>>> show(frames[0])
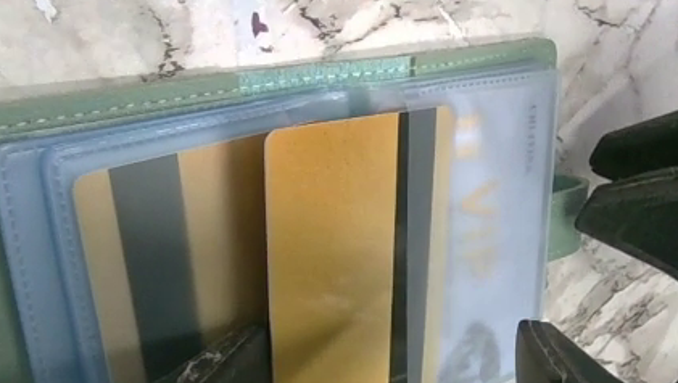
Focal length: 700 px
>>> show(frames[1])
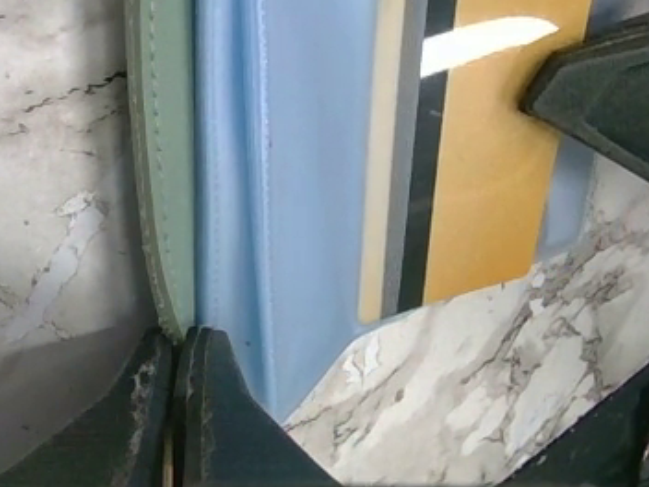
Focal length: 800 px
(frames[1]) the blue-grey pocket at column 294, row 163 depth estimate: 14 centimeters
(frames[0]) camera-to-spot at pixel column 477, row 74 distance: 17 centimeters
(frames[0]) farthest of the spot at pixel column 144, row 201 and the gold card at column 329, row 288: the gold card at column 329, row 288
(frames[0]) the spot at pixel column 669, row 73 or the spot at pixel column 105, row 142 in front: the spot at pixel column 105, row 142
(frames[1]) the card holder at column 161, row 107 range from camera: 12 centimeters
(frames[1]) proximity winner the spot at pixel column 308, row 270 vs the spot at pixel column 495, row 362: the spot at pixel column 308, row 270
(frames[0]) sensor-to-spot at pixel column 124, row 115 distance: 13 centimeters
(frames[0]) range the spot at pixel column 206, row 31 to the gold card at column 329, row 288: 6 centimeters
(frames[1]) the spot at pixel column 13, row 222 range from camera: 12 centimeters
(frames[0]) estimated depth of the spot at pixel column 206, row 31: 14 centimeters
